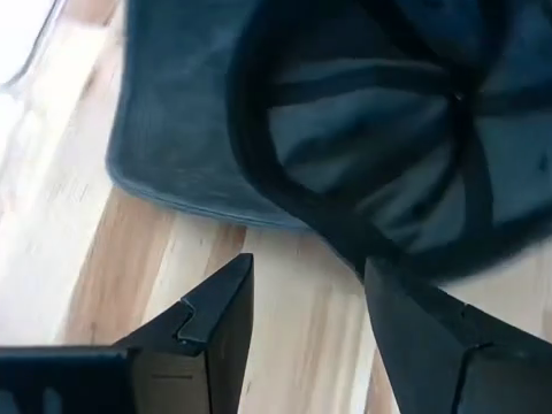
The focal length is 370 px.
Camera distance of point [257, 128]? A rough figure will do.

0.24 m

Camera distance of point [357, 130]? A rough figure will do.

0.24 m

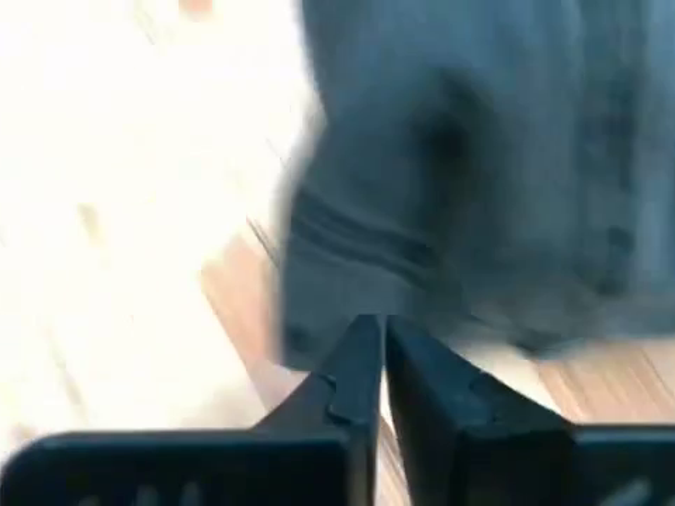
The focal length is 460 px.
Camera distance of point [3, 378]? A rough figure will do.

0.24 m

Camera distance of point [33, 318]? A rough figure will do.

0.23 m

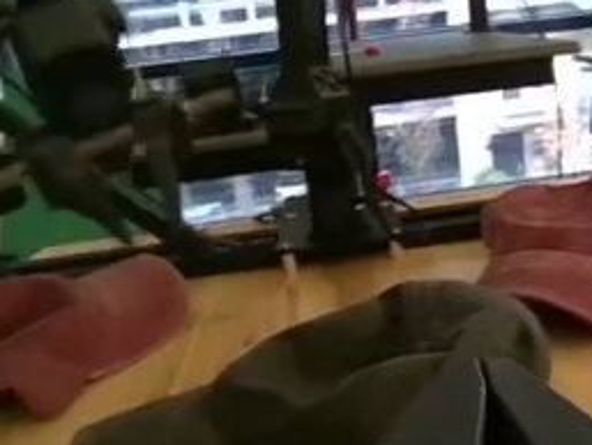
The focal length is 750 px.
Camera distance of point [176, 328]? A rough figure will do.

0.65 m

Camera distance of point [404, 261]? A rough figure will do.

0.73 m

